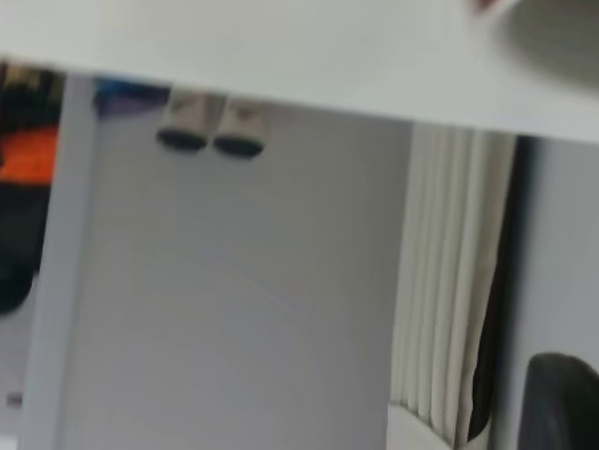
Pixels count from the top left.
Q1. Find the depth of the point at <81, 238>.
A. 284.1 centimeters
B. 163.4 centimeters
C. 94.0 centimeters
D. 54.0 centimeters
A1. B

